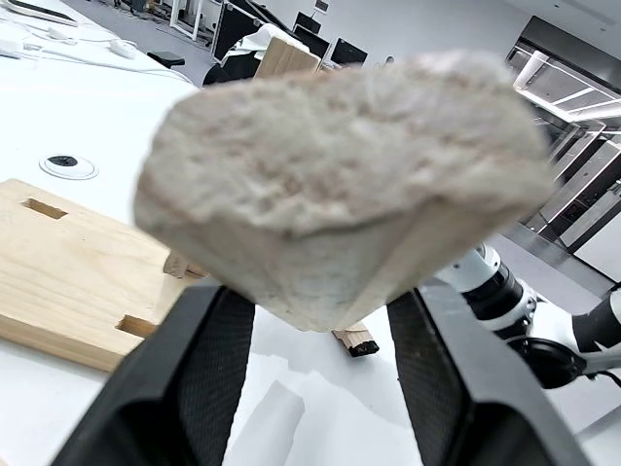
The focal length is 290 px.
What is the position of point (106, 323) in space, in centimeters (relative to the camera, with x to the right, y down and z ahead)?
(-14.8, 6.6, 21.4)

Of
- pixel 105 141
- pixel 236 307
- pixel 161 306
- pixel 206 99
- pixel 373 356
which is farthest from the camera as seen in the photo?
pixel 105 141

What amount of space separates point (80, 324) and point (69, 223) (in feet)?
0.385

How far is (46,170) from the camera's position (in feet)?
1.153

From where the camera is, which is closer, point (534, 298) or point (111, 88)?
point (534, 298)

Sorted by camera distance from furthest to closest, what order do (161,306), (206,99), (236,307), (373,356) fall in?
1. (373,356)
2. (161,306)
3. (236,307)
4. (206,99)

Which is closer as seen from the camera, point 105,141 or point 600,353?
point 600,353

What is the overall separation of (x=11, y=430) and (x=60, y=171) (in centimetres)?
29.7

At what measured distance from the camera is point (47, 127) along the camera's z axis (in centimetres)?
42.2

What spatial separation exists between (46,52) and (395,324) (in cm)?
88.2

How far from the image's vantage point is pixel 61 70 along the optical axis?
594mm

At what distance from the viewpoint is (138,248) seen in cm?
28.5

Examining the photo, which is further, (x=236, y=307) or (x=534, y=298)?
(x=534, y=298)

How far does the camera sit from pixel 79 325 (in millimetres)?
206

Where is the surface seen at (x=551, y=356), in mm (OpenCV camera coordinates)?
(224, 115, 262)

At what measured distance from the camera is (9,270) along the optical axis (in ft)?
0.721

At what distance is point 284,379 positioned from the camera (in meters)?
0.261

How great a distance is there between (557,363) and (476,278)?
11.2cm

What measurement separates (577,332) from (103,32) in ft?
4.131

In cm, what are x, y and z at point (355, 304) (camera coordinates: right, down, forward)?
(1.1, 1.8, 7.2)

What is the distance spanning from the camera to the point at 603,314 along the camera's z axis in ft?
0.853

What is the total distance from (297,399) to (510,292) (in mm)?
221

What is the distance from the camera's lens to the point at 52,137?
40.9cm
